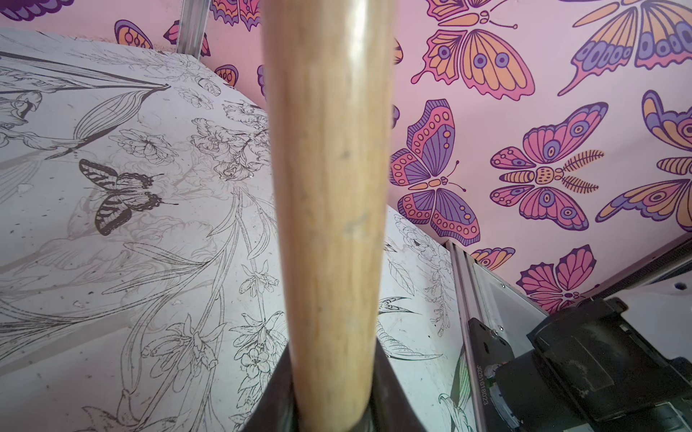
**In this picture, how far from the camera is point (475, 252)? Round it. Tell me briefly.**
Approximately 55cm.

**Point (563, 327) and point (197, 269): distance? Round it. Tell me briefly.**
I get 34cm.

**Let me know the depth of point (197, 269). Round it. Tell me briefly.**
Approximately 22cm.

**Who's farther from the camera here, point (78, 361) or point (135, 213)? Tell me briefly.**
Looks like point (135, 213).

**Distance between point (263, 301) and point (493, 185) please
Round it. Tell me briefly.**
About 48cm apart.

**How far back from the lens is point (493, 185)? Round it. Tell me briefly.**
It's 48cm away.

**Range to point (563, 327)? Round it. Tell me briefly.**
Roughly 23cm from the viewpoint.

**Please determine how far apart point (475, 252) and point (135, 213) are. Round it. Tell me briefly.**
Straight line: 61cm.

